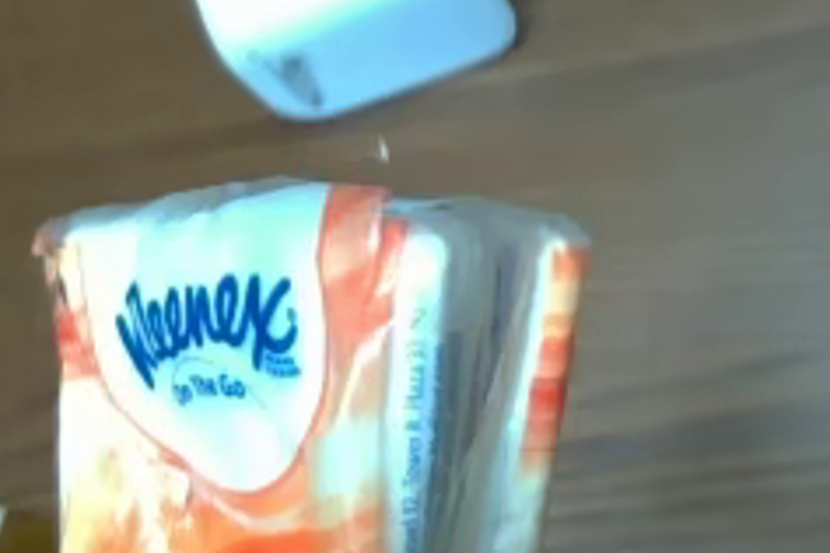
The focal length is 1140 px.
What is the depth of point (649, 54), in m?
0.356
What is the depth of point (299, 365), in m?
0.095
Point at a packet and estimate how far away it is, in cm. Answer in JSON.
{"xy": [313, 334], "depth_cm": 9.4}
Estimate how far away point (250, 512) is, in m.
0.100
